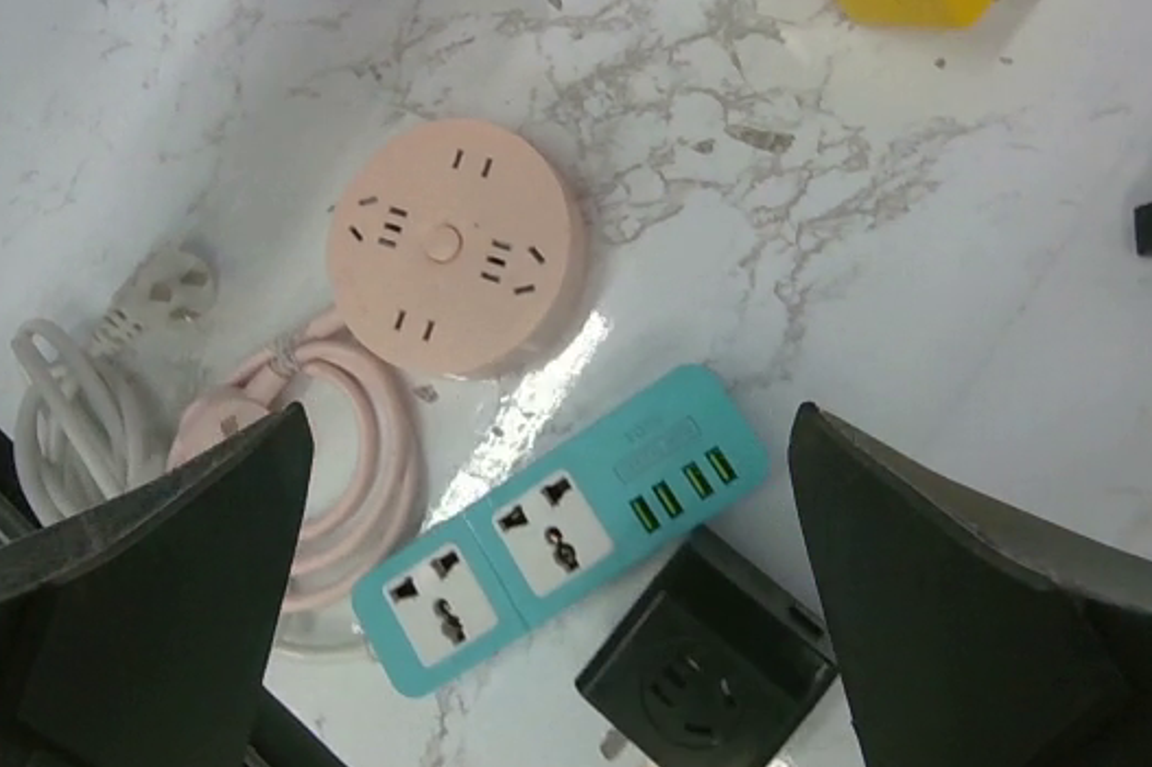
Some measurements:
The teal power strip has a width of 4.8cm.
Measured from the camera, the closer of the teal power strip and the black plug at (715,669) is the black plug.
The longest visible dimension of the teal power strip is 15.8cm.
